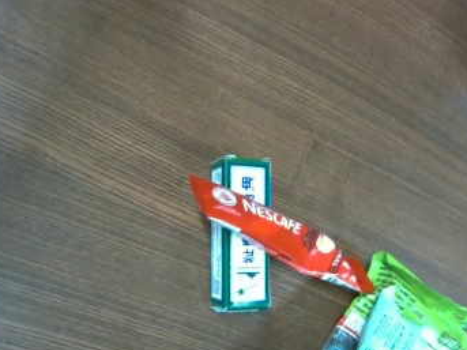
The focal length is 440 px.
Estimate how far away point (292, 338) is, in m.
0.314
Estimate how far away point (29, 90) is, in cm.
26.3
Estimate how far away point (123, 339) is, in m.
0.276
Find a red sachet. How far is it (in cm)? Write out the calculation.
Pixel: (292, 241)
Edges: (271, 254), (289, 218)
Size in pixels = √((289 − 271)² + (254 − 218)²) = 40 px
Actual size ≈ 2.5 cm
Distance from the camera = focal length × actual size / size in pixels = 440 × 2.5 / 40 = 27.5 cm
